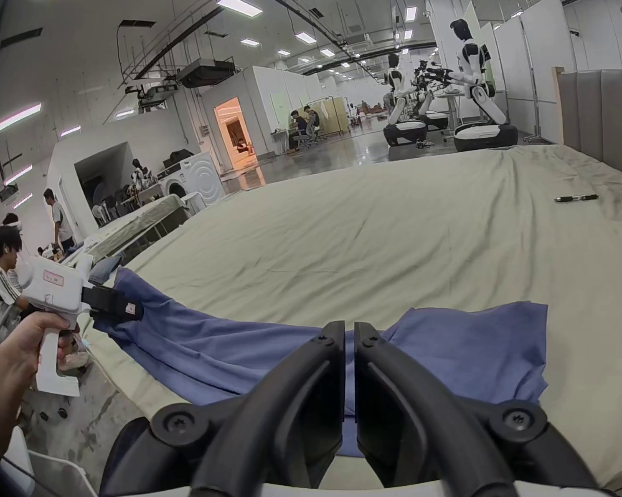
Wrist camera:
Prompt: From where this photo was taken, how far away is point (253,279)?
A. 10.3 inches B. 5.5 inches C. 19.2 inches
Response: C. 19.2 inches

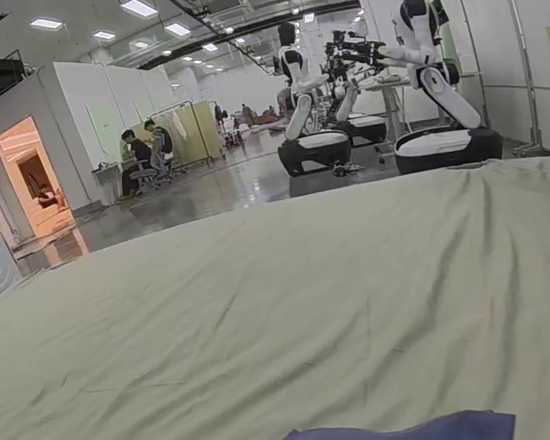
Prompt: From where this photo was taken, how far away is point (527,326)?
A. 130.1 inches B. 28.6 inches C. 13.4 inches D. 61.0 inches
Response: C. 13.4 inches

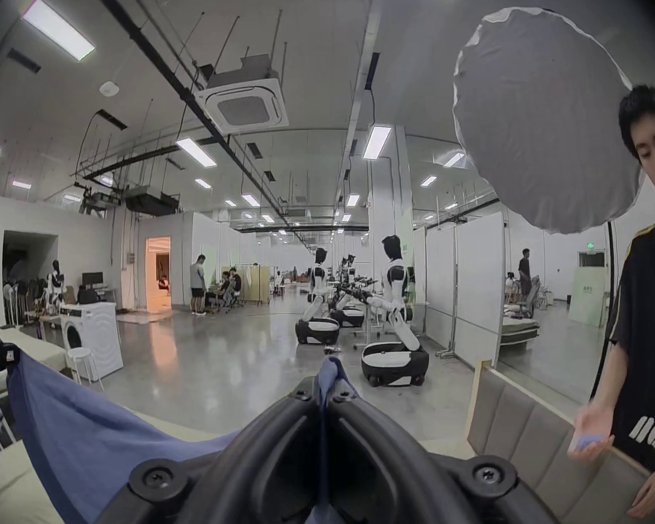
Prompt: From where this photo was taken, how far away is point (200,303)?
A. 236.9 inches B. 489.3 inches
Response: A. 236.9 inches

